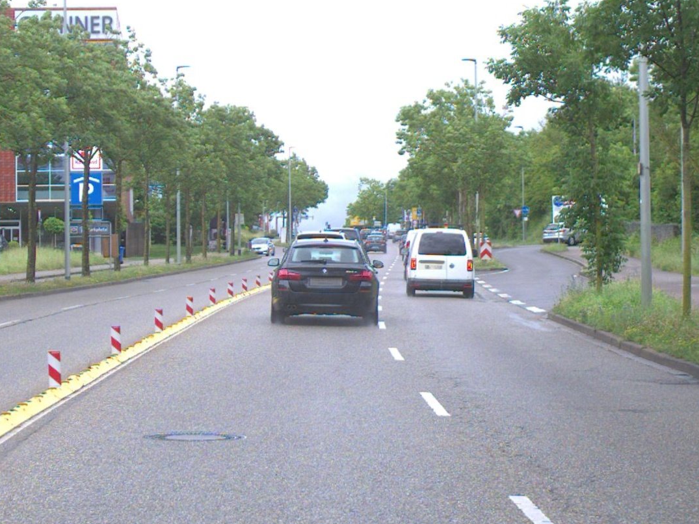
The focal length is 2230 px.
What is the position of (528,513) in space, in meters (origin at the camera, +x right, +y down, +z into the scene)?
(1.00, 1.40, 12.50)

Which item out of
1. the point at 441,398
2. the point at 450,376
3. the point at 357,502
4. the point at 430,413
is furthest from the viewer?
the point at 450,376

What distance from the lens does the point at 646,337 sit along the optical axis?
32308mm

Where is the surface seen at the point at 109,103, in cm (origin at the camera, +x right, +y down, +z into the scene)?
(-739, -485, 6848)

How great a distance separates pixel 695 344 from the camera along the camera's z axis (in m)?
29.0

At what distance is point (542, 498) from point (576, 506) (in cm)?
36

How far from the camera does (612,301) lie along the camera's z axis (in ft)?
125

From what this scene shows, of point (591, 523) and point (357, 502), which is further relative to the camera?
point (357, 502)

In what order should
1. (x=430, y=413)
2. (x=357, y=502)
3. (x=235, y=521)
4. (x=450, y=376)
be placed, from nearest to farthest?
(x=235, y=521) → (x=357, y=502) → (x=430, y=413) → (x=450, y=376)

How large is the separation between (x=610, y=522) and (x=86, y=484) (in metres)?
3.37

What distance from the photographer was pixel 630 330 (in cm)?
3419

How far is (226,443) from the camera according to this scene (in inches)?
634

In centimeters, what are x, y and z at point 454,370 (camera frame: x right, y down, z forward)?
(122, 125, 2595)

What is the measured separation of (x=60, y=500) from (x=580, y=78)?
3013cm

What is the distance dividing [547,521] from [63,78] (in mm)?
50303

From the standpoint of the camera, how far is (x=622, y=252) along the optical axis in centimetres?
4265

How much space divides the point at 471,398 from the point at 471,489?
755 cm

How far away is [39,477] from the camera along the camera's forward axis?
45.0 feet

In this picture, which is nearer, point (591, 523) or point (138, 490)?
point (591, 523)

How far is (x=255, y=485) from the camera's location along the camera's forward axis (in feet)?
44.5

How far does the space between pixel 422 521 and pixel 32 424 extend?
243 inches

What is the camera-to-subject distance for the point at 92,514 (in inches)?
472
